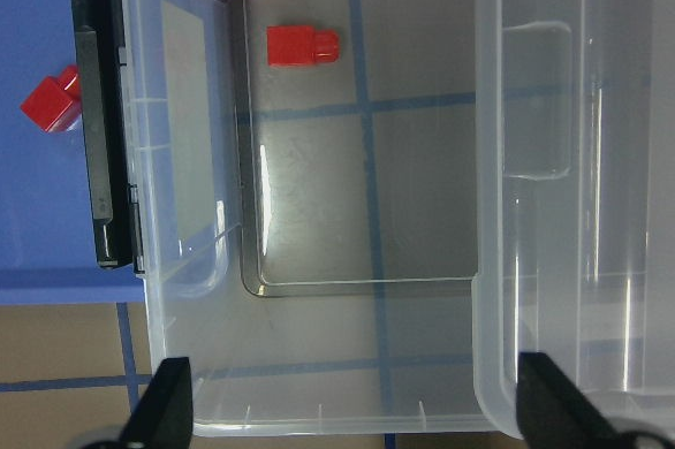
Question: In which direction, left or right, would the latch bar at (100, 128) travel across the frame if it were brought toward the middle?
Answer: right

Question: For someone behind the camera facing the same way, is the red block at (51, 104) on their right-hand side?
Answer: no

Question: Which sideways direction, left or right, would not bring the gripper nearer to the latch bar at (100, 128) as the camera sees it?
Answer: right

